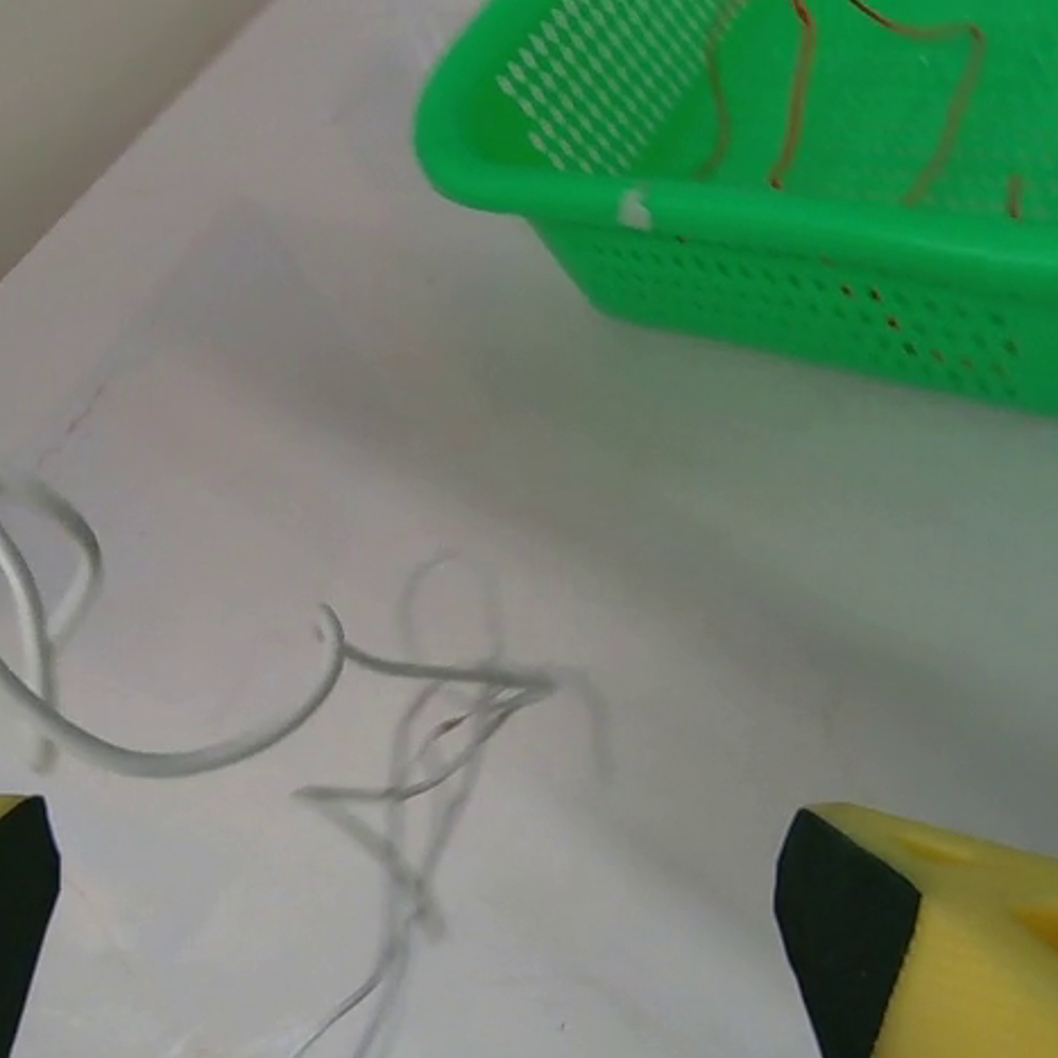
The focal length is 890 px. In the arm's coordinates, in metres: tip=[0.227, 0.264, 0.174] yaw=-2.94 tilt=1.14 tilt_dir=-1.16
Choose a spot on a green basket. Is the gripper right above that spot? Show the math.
Green basket: pixel (979, 282)
Where the gripper would land: (685, 1028)
Offset right in the image ≈ 0.097 m
Offset up in the image ≈ 0.122 m
Image right, in the arm's axes = (cos(yaw), sin(yaw)) = (cos(-2.94), sin(-2.94)) = (-0.980, -0.200)
Image up, in the arm's axes = (-sin(yaw), cos(yaw)) = (0.200, -0.980)
Move = offset right · image right + offset up · image up = 0.097 · (-0.980, -0.200) + 0.122 · (0.200, -0.980) = (-0.071, -0.139) m
Goal = tip + move = (0.227, 0.264) + (-0.071, -0.139) = (0.156, 0.125) m
Distance to move = √((-0.071)² + (-0.139)²) = 0.156 m
Lined up (within 0.02 m)? 0.156 ≥ 0.02, so no
